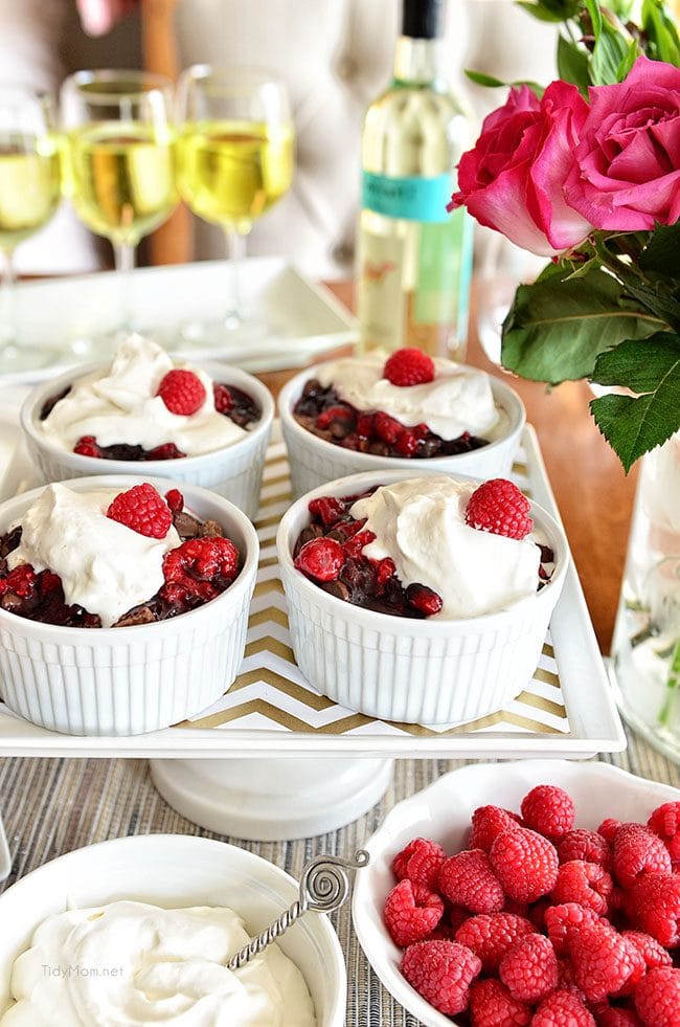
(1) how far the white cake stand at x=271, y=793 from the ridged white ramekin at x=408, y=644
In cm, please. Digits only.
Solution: 10.7
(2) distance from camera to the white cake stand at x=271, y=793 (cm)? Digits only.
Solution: 74.2
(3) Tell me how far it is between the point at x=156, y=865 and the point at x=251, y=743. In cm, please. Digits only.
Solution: 6.1
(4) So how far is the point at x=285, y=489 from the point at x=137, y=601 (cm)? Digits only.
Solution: 18.5
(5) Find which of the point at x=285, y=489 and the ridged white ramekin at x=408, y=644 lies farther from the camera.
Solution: point at x=285, y=489
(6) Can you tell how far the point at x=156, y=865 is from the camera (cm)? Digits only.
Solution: 67.9
